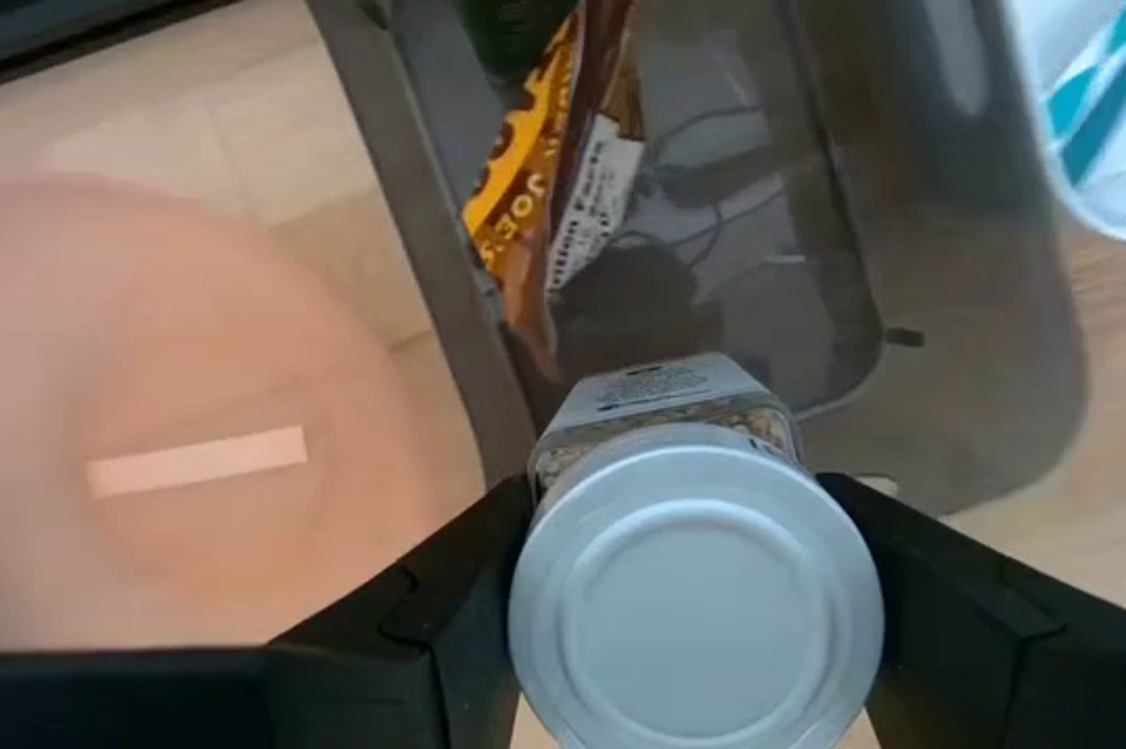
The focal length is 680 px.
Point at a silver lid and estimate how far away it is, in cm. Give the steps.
Position in the image: (687, 572)
Opposite edges: (513, 586), (875, 586)
Size in pixels = 875 - 513 = 362 px
True size ≈ 4.0 cm
Depth = focal length · true size / size in pixels = 680 · 4.0 / 362 = 7.5 cm
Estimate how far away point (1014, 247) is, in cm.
22.8
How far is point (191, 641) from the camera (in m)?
0.216
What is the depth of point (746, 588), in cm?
7.4
